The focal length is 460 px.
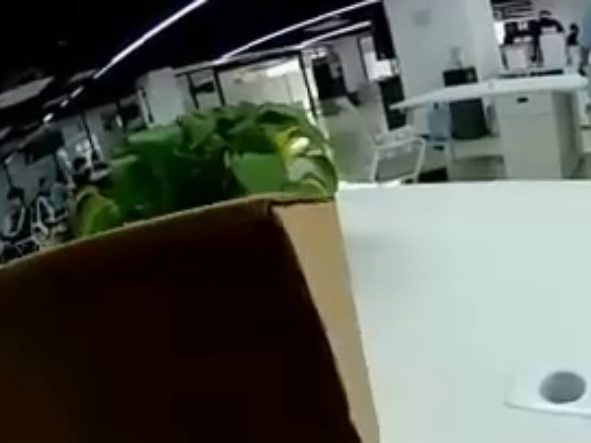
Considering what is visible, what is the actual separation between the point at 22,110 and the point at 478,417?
6.54 metres

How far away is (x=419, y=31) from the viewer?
16.465 feet

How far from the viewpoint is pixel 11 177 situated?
5.17 m

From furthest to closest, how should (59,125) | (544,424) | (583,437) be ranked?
1. (59,125)
2. (544,424)
3. (583,437)

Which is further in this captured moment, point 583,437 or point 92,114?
point 92,114

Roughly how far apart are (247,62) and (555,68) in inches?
148.91

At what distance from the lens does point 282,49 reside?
230.28 inches

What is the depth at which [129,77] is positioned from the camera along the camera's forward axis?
5.99m

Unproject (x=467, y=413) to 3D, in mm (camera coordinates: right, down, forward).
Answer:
(136, 155, 329)

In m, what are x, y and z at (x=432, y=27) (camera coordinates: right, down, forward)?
(1.484, -2.323, 4.889)

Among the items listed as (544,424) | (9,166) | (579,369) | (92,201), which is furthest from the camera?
(9,166)

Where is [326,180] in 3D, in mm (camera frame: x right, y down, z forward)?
(41, -57, 632)

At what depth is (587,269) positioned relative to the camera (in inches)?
18.23

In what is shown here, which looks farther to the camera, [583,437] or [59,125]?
[59,125]

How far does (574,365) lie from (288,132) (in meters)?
0.43

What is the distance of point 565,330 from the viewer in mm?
378

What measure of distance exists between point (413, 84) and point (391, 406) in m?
5.42

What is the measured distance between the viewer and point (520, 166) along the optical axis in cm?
280.2

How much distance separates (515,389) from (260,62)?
604.2 cm

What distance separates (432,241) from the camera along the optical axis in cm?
68.0

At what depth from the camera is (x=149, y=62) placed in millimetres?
5937

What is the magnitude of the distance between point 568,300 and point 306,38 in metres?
5.96

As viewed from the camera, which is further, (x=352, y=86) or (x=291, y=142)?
(x=352, y=86)
